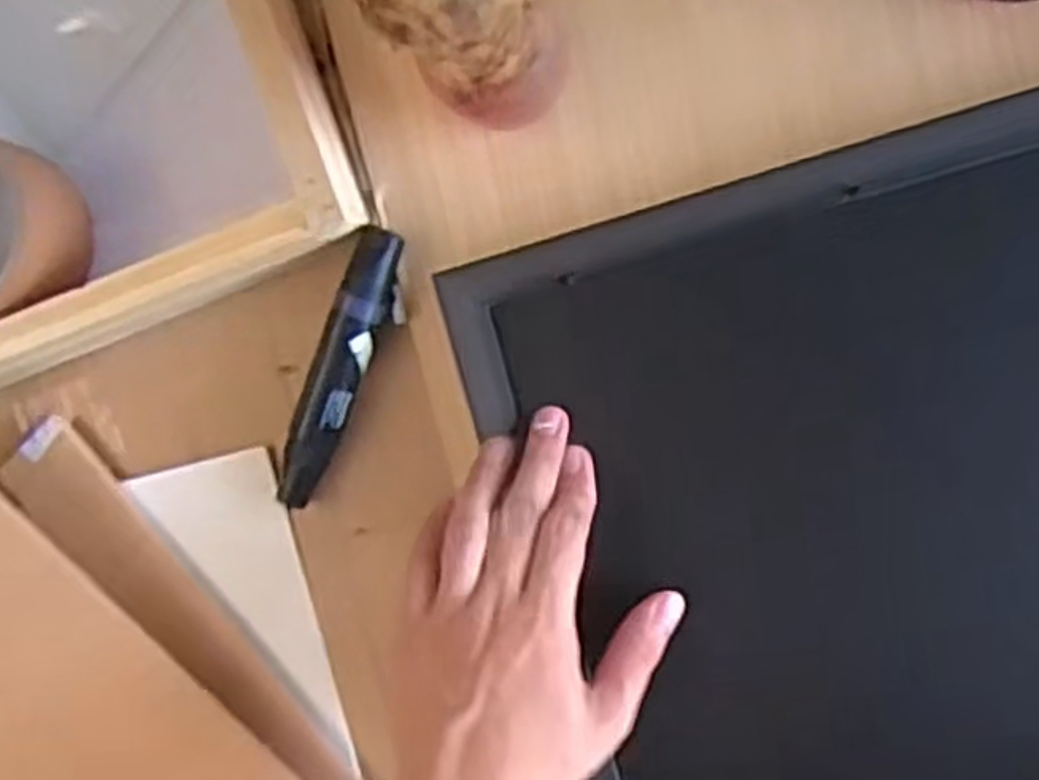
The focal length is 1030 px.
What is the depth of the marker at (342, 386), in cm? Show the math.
Opposite edges: (391, 231), (289, 512)
Physical size across the view ~ 13.6 cm
Size in the image = sqrt((391 - 289)**2 + (512 - 231)**2) = 299 px
Distance = focal length * physical size / size in the image = 1030 * 13.6 / 299 = 46.8 cm
